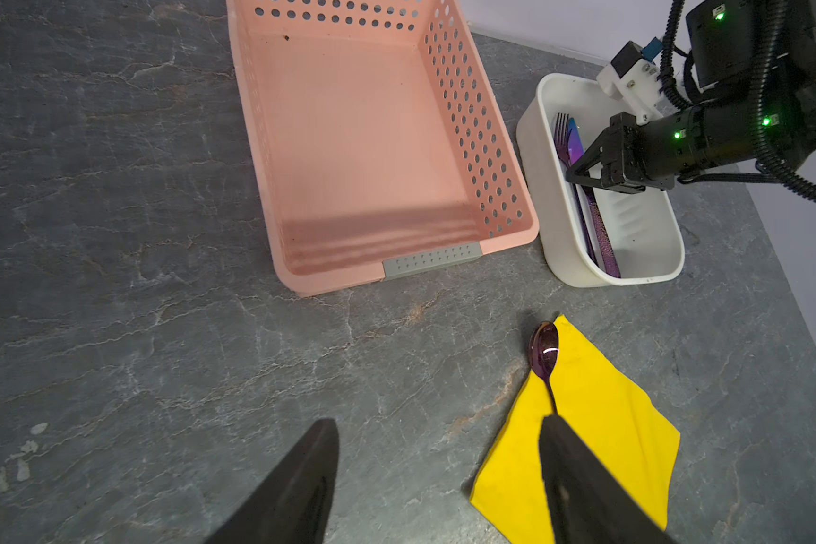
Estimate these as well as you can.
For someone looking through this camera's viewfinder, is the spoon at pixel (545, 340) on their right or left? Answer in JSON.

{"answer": "right"}

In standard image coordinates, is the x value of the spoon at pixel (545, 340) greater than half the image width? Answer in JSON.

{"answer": "yes"}

